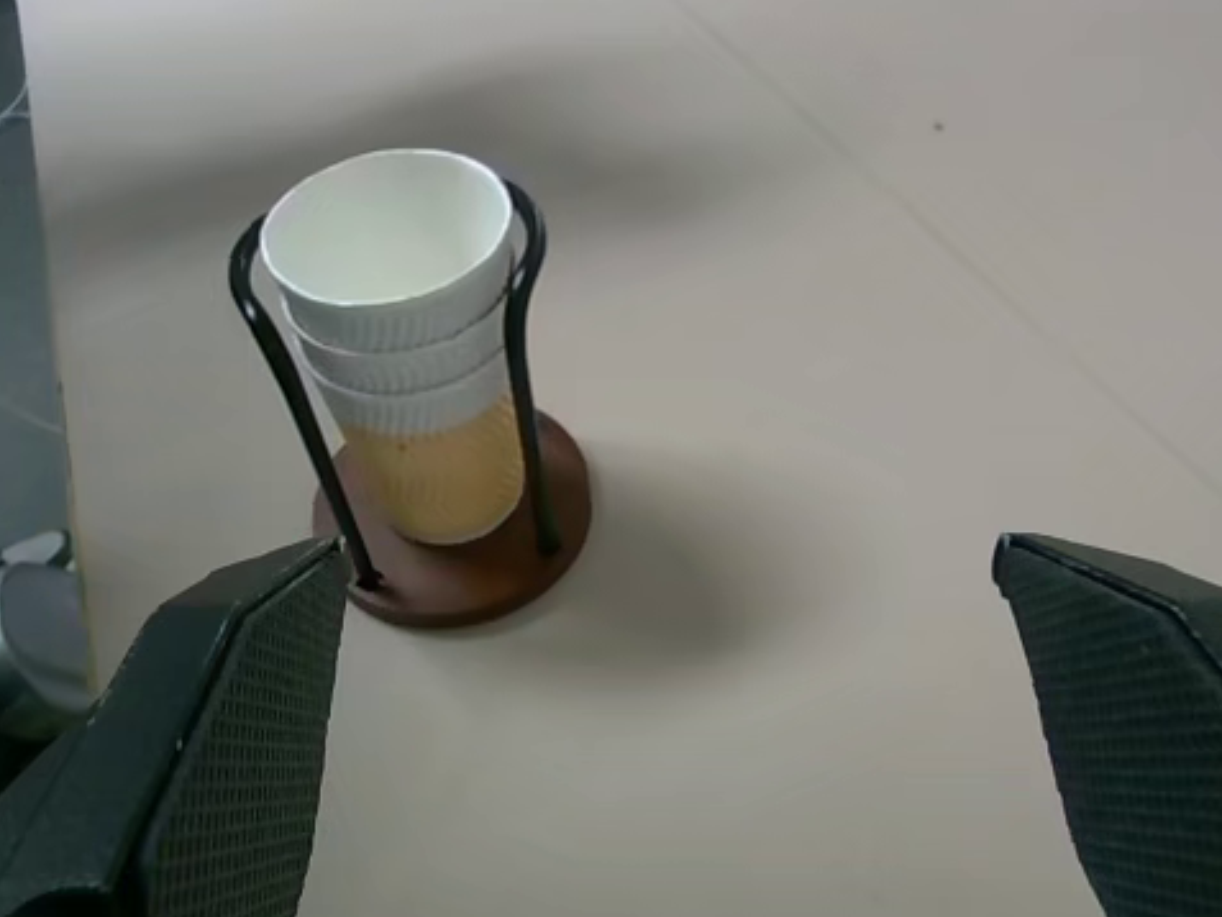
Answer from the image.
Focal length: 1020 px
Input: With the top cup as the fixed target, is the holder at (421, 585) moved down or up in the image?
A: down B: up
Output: B
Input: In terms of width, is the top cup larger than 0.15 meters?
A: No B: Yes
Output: A
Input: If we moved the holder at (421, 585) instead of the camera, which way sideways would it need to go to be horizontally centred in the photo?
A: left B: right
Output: B
